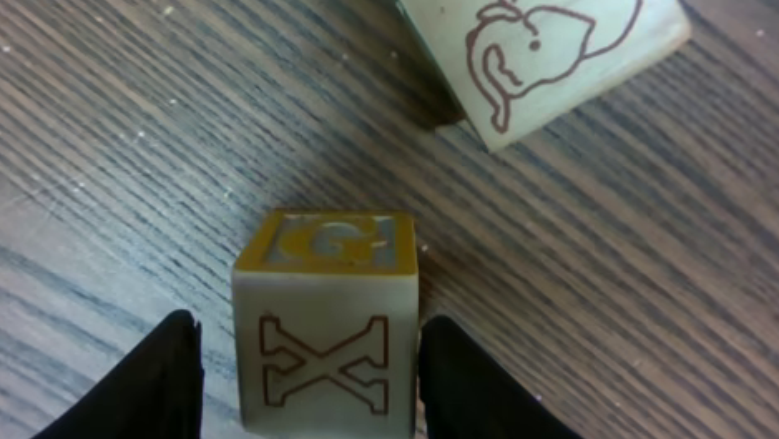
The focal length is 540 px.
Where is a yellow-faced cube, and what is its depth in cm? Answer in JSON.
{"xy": [326, 265], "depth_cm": 8.9}
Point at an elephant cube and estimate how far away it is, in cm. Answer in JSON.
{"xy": [540, 7], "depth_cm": 7.1}
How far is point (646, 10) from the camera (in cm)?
7.0
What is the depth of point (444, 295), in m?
0.114
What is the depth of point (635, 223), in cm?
10.6
